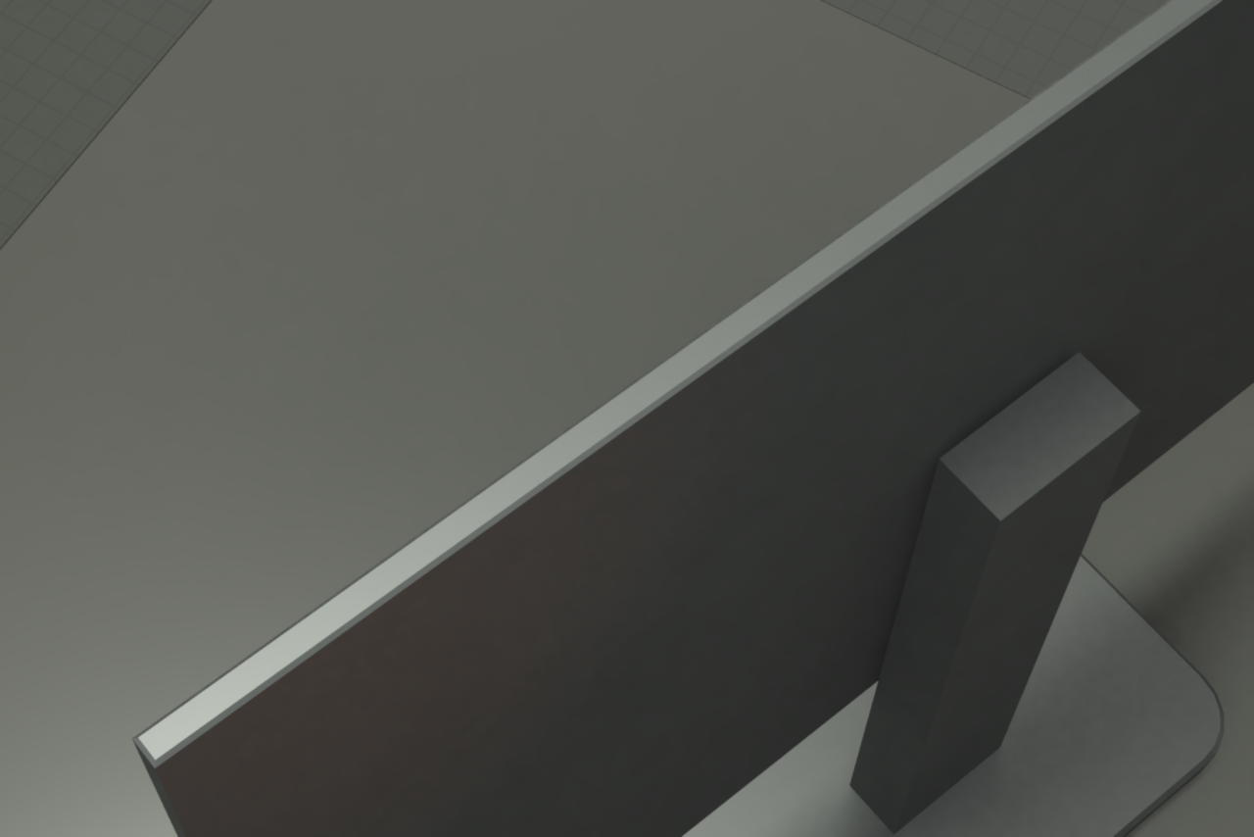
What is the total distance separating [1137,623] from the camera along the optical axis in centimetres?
95.3

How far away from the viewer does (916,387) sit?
62.7cm

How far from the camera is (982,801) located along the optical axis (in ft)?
3.012

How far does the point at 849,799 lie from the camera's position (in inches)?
36.14

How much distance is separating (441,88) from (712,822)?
362 millimetres

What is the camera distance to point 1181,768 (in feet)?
3.036

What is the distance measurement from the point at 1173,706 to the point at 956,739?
0.402 feet

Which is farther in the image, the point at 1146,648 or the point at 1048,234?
the point at 1146,648

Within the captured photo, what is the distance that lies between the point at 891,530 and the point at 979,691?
13.7cm

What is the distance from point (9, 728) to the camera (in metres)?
0.938

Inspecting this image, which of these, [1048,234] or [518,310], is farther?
[518,310]

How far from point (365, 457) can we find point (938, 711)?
0.296m

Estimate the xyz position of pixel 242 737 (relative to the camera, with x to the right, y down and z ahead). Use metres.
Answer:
(-0.078, 0.065, 0.495)

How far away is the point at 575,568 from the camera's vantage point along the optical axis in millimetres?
555

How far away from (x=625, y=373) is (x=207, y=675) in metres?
0.213

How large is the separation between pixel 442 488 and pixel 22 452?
0.173 m

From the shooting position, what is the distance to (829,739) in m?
0.929

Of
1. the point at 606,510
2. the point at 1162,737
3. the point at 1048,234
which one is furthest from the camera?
the point at 1162,737

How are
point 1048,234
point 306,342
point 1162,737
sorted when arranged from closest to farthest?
point 1048,234
point 1162,737
point 306,342

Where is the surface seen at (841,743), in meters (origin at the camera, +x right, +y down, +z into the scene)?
(0.082, 0.124, 0.928)

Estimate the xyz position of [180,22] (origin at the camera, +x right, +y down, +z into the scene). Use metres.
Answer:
(-0.356, -0.317, 1.941)

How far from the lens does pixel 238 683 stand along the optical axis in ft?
1.590
